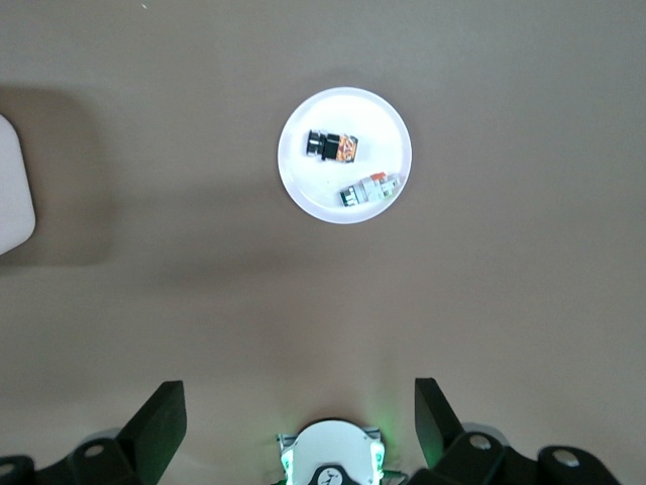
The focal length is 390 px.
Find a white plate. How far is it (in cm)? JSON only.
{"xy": [355, 111], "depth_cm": 52.8}
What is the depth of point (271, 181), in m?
0.565
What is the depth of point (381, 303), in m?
0.626
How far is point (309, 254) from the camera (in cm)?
59.9
